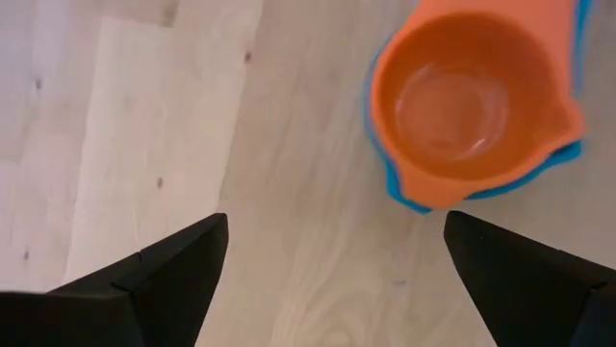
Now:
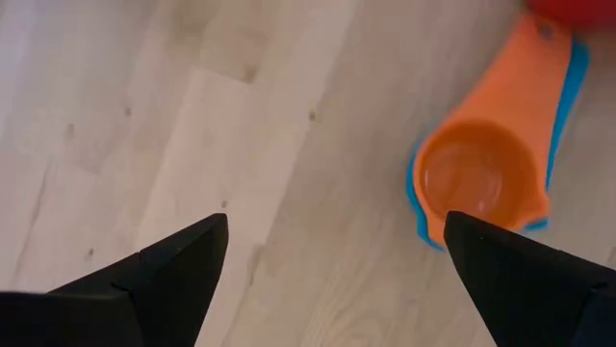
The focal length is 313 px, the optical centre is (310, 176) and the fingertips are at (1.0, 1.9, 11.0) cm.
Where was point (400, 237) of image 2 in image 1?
[374, 201]
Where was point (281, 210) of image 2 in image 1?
[226, 183]
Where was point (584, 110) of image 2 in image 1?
out of view
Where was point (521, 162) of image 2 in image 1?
[529, 63]
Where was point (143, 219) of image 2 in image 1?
[75, 211]
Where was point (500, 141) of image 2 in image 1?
[494, 37]
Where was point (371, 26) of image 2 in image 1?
out of view
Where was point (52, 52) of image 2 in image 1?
out of view
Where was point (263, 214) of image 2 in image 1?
[206, 190]
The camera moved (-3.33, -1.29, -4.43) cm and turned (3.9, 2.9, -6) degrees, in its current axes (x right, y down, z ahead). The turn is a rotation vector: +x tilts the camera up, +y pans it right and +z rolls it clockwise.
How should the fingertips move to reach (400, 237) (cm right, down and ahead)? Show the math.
Match in image 1: (374, 201)
Lens distortion: small
With the camera's turn undone = (374, 201) rotated by (-3.9, -2.9, 6) degrees = (354, 228)
Disparity in x = 354 − 400 = -46 px
Pixels from centre = 354 − 310 = 44 px
Depth = (focal length × move right − pixels from centre × move ahead) / disparity = (313 × (-3.33) − 44 × (-4.43)) / (-46) = (-1042.29 − (-194.92)) / (-46) = -847.37 / (-46) = 18.4 cm
Right of the camera = (x − centre x) × depth / focal length = (400 − 310) × 18.4 / 313 = 5.3 cm
Down from the camera = (y − centre y) × depth / focal length = (237 − 176) × 18.4 / 313 = 3.6 cm
Offset = (right, down, depth) − fingertips = (5.3, 3.6, 18.4) − (1.0, 1.9, 11.0) = (4.3, 1.7, 7.4) cm
Between the fingers? no
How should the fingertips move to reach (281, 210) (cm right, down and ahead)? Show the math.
Match in image 1: (226, 183)
Lens distortion: small
With the camera's turn undone = (226, 183) rotated by (-3.9, -2.9, 6) degrees = (207, 195)
Disparity in x = 207 − 281 = -74 px
Pixels from centre = 207 − 310 = -103 px
Depth = (focal length × move right − pixels from centre × move ahead) / disparity = (313 × (-3.33) − (-103) × (-4.43)) / (-74) = (-1042.29 − 456.29) / (-74) = -1498.58 / (-74) = 20.3 cm
Right of the camera = (x − centre x) × depth / focal length = (281 − 310) × 20.3 / 313 = -1.9 cm
Down from the camera = (y − centre y) × depth / focal length = (210 − 176) × 20.3 / 313 = 2.2 cm
Offset = (right, down, depth) − fingertips = (-1.9, 2.2, 20.3) − (1.0, 1.9, 11.0) = (-2.9, 0.3, 9.3) cm
Between the fingers? no
